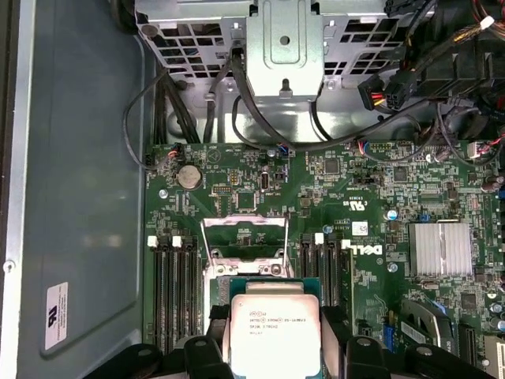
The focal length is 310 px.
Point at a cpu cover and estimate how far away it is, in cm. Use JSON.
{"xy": [242, 236], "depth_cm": 26.7}
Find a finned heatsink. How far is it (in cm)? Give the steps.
Location: (441, 247)
Opposite edges: (410, 250), (471, 248)
Size in pixels = sqrt((471 - 410)**2 + (250 - 248)**2) = 61 px
Physical size ~ 4.7 cm
Distance = focal length * physical size / size in pixels = 310 * 4.7 / 61 = 23.9 cm
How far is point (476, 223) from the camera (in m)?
0.259
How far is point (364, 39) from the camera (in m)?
0.224
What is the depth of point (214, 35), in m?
0.220
